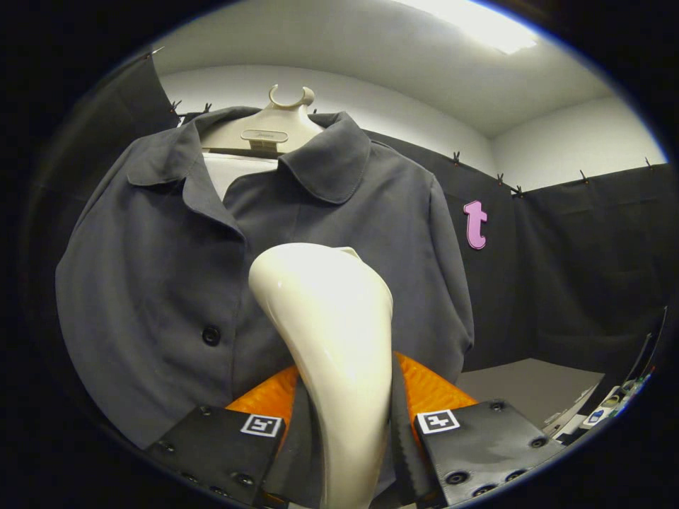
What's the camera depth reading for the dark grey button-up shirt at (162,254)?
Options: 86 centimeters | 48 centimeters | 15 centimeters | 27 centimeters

15 centimeters

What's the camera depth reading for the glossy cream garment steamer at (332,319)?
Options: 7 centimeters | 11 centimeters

11 centimeters

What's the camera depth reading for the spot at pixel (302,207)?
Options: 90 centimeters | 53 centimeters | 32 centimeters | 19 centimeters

19 centimeters

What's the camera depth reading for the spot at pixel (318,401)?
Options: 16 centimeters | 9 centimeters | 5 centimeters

9 centimeters

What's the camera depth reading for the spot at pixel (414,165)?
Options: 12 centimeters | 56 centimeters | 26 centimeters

26 centimeters

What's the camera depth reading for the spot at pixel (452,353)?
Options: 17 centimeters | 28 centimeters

17 centimeters

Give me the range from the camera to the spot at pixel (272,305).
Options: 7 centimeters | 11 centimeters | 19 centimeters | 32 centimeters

11 centimeters

